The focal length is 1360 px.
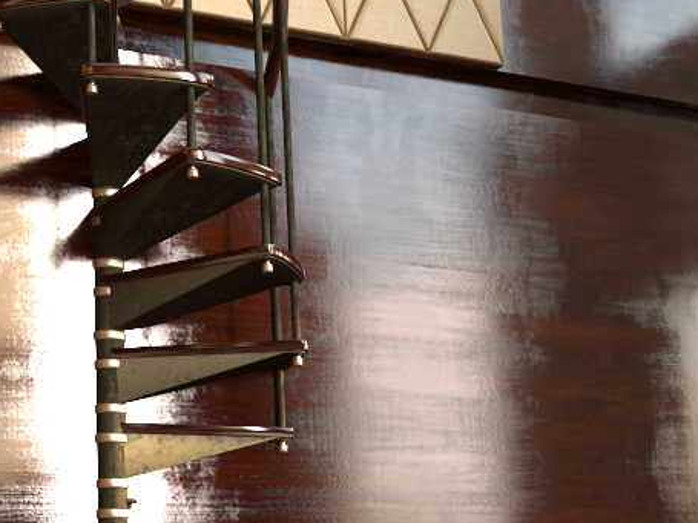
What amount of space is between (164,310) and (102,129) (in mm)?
423

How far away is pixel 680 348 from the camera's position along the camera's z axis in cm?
391

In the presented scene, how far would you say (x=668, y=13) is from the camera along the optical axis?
5.09m

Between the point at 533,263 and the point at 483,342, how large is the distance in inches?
11.4

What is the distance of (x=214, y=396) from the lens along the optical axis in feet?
10.3

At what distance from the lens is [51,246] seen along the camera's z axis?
301cm

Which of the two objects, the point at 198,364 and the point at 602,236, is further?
the point at 602,236

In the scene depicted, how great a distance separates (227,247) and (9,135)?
0.58 m

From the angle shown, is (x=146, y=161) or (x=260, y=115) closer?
(x=260, y=115)

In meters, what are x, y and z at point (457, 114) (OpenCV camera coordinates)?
(0.28, -0.39, 3.71)

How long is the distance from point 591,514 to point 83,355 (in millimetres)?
1440

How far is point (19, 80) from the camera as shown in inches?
121

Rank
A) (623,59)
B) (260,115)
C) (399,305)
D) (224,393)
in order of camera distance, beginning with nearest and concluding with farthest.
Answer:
(260,115) → (224,393) → (399,305) → (623,59)

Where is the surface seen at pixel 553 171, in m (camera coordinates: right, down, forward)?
(0.55, -0.24, 3.83)

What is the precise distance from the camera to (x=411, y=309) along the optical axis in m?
3.48

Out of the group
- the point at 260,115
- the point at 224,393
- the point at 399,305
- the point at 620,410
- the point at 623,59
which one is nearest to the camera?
the point at 260,115

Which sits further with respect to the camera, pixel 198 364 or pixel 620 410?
pixel 620 410

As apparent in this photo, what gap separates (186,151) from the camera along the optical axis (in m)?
2.75

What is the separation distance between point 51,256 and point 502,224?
4.17 ft

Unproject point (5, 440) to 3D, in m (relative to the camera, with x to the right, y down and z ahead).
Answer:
(-0.74, 0.38, 2.85)

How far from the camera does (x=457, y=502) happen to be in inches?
134

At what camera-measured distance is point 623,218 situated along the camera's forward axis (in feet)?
12.9

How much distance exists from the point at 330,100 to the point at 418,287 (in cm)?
52
